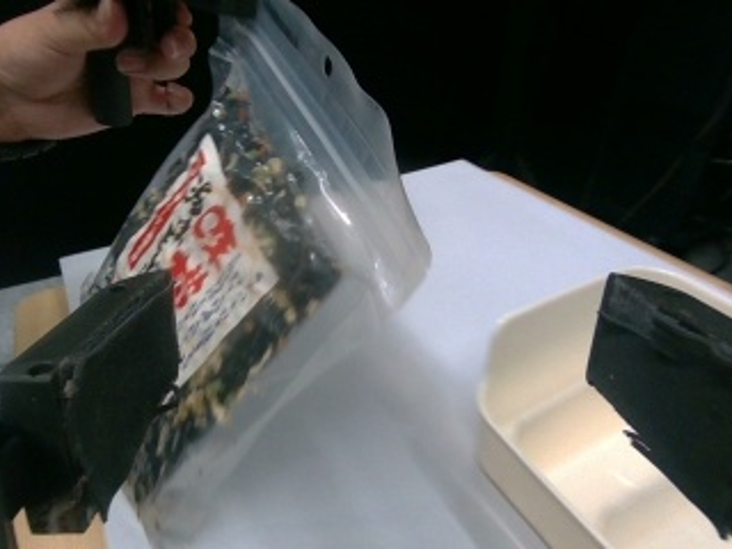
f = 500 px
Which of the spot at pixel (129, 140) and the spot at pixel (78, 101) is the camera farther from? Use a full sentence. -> In this photo, of the spot at pixel (129, 140) and the spot at pixel (78, 101), the more distant one is the spot at pixel (129, 140).
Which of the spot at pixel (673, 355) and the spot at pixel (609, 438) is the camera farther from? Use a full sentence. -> In this photo, of the spot at pixel (673, 355) and the spot at pixel (609, 438), the more distant one is the spot at pixel (609, 438).
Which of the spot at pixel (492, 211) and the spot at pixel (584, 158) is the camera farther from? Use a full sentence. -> In this photo, of the spot at pixel (492, 211) and the spot at pixel (584, 158), the more distant one is the spot at pixel (584, 158).
